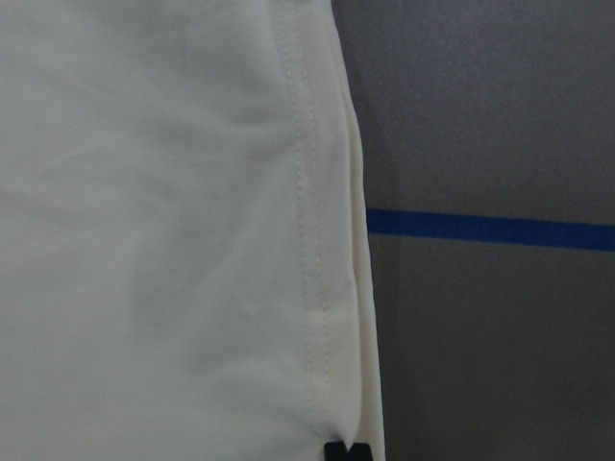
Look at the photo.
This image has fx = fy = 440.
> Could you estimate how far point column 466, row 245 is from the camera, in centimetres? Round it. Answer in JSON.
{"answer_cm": 17}
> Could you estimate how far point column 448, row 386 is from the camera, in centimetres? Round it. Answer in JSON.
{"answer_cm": 17}
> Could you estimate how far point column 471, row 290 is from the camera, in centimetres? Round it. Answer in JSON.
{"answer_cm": 17}
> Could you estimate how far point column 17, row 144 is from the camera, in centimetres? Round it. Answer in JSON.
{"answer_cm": 19}
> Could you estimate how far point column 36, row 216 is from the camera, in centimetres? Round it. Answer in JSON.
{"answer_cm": 18}
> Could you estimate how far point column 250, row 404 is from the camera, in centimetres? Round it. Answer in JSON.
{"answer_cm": 16}
